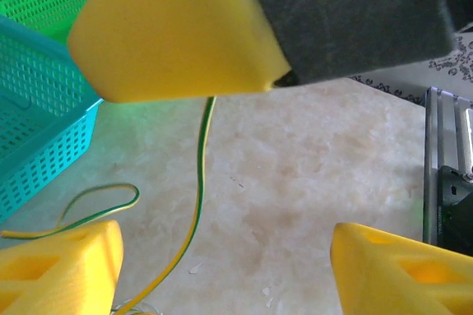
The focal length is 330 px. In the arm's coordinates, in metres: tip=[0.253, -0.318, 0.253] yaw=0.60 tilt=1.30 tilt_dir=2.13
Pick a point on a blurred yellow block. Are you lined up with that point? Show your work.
Blurred yellow block: at (172, 11)
Going straight down, the gripper lands at: (226, 238)
Gap right in the picture ~ -0.019 m
Gap up in the picture ~ -0.001 m
Picture right, in the arm's axes = (cos(yaw), sin(yaw)) = (cos(0.60), sin(0.60)) = (0.825, 0.565)
Picture up, in the arm's axes = (-sin(yaw), cos(yaw)) = (-0.565, 0.825)
Move = gap right * picture right + gap up * picture up = -0.019 * (0.825, 0.565) + (-0.001) * (-0.565, 0.825) = (-0.015, -0.012) m
New position = tip + move = (0.253, -0.318) + (-0.015, -0.012) = (0.238, -0.330) m
Length of the move = sqrt((-0.015)**2 + (-0.012)**2) = 0.019 m
Lined up (within 0.02 m)? 0.019 < 0.02, so yes
